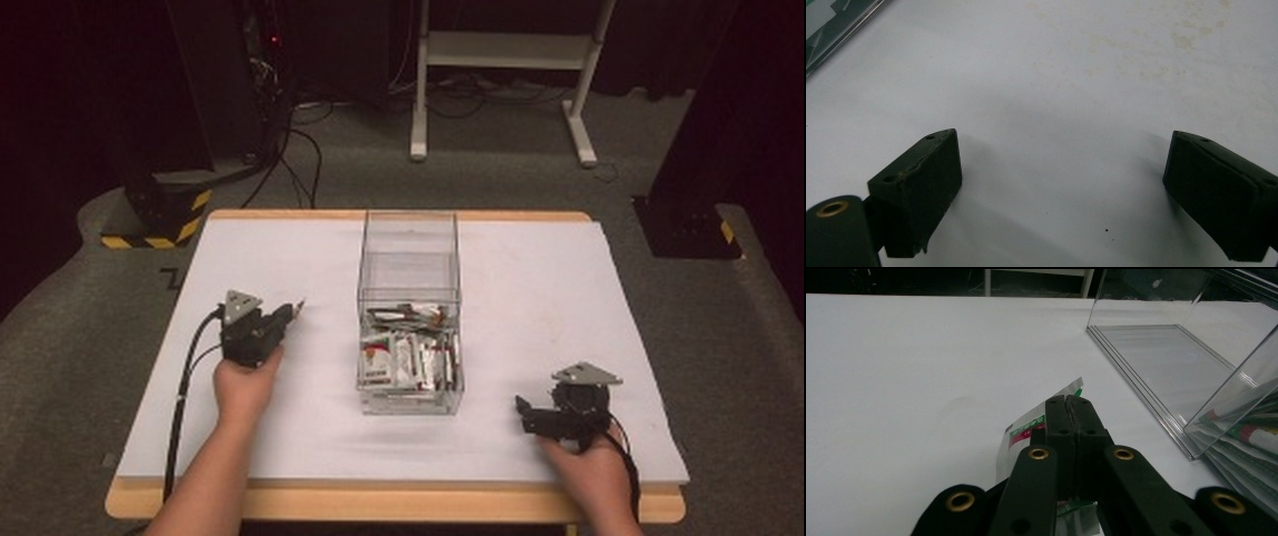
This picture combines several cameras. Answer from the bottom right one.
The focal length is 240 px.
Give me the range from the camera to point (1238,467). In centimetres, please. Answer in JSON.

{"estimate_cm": 15.7}

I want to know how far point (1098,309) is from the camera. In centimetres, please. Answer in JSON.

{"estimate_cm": 26.1}

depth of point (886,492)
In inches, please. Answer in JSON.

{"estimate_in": 5.1}

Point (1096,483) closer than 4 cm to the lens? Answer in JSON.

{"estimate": false}

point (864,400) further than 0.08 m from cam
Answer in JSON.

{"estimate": true}

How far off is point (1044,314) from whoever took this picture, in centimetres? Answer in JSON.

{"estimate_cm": 30.4}

